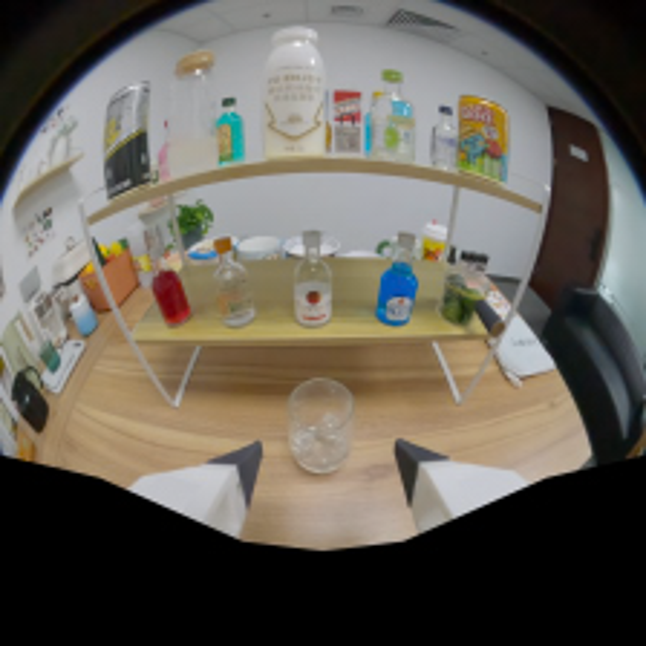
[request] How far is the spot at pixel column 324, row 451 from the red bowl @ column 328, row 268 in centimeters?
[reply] Not visible
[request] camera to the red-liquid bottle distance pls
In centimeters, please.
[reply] 24.5 cm
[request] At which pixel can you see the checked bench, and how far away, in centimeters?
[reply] No checked bench in view
